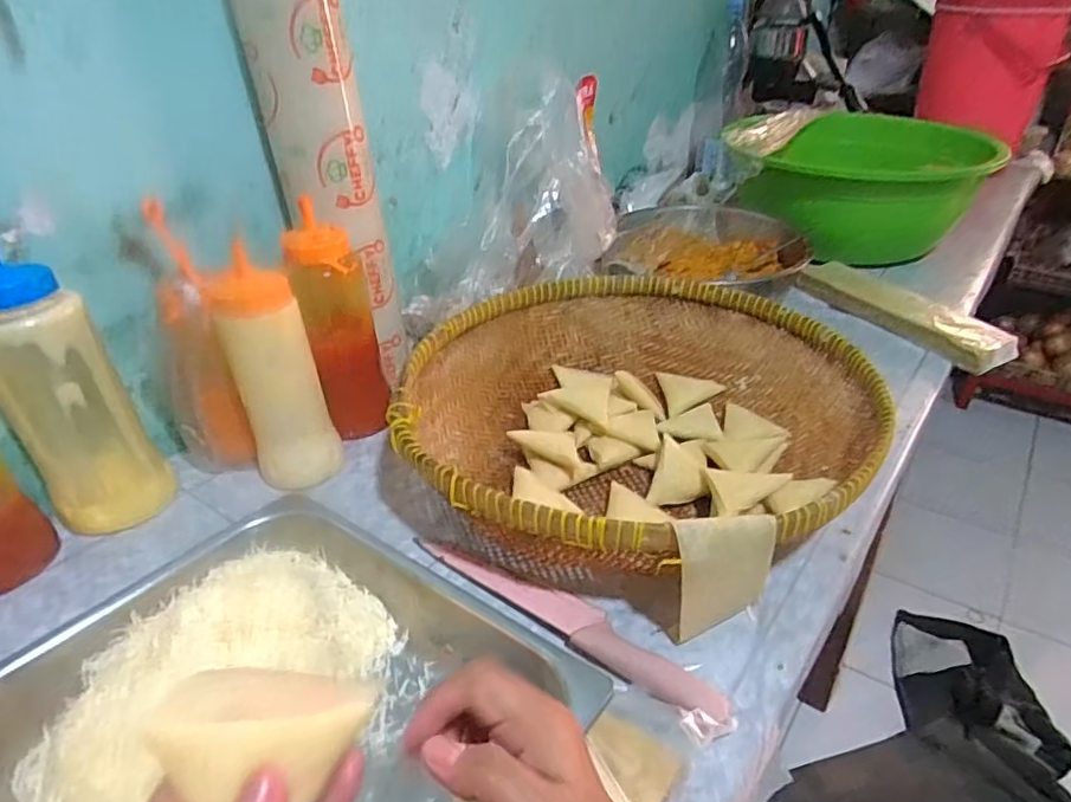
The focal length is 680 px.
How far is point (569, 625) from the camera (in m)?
0.497
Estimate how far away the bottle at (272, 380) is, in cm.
61.4
